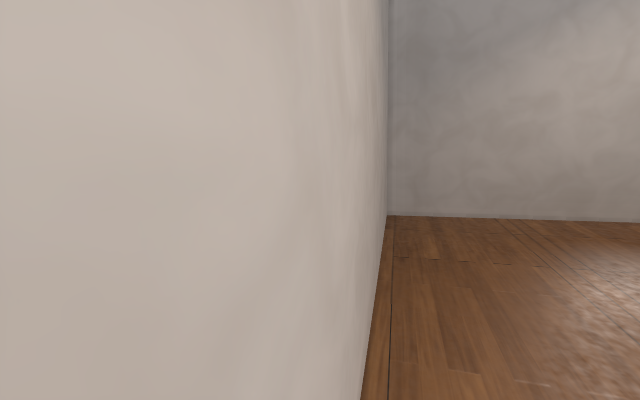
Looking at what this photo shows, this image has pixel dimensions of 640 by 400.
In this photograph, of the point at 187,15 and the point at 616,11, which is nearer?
the point at 187,15

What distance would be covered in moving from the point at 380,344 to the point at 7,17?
5.295 ft

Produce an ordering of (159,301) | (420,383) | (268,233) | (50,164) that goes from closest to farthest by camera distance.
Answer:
(50,164)
(159,301)
(268,233)
(420,383)

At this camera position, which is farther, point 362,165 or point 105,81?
point 362,165

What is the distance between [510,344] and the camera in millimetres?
1391

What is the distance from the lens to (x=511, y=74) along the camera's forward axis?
303.6 cm

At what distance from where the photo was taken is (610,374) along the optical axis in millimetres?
1199

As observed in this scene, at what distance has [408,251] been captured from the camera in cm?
254.9

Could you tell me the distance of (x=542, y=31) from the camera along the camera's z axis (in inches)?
113.59

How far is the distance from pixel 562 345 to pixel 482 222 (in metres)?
2.075

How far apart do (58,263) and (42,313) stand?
0.063 feet

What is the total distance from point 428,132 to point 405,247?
155.8 cm

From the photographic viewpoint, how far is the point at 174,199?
17.2 centimetres

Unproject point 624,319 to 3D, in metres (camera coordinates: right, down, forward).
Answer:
(1.680, 0.659, 1.533)

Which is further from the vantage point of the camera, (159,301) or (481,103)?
(481,103)

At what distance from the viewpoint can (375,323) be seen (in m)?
1.592

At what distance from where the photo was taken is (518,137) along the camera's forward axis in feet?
10.326

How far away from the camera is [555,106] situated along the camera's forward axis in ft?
9.827

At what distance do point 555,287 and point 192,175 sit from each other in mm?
2447

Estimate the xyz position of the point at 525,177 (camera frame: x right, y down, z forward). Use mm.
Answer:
(2379, -260, 3216)

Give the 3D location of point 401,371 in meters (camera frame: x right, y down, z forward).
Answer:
(0.370, 0.779, 1.261)

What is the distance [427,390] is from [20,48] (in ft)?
4.827

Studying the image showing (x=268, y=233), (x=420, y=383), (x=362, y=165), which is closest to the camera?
(x=268, y=233)
